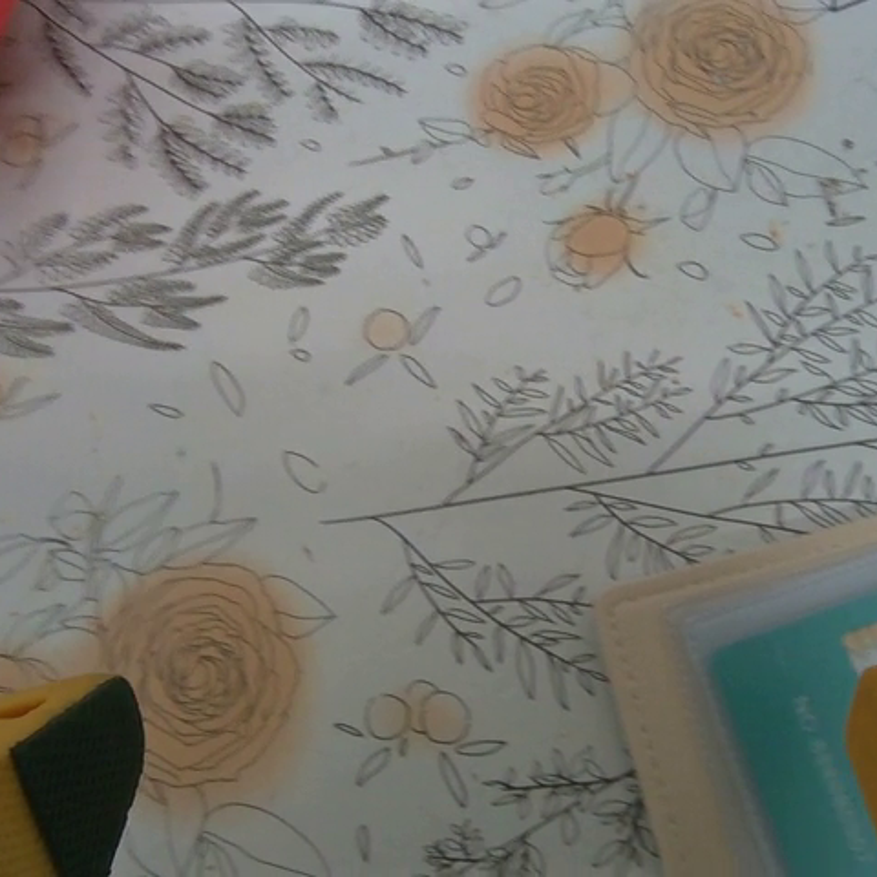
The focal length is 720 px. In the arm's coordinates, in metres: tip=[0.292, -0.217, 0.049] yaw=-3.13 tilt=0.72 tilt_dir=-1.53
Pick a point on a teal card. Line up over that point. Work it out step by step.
Teal card: at (813, 667)
Spot straight below the gripper: (498, 688)
Error right in the image ≈ 0.058 m
Error up in the image ≈ 0.002 m
Image right, in the arm's axes = (cos(yaw), sin(yaw)) = (cos(-3.13), sin(-3.13)) = (-1.000, -0.012)
Image up, in the arm's axes = (-sin(yaw), cos(yaw)) = (0.012, -1.000)
Move = error right × image right + error up × image up = 0.058 × (-1.000, -0.012) + 0.002 × (0.012, -1.000) = (-0.058, -0.003) m
New position = tip + move = (0.292, -0.217) + (-0.058, -0.003) = (0.234, -0.220) m
Length of the move = √((-0.058)² + (-0.003)²) = 0.058 m
Lined up to begin with (within 0.02 m)? 0.058 ≥ 0.02, so no
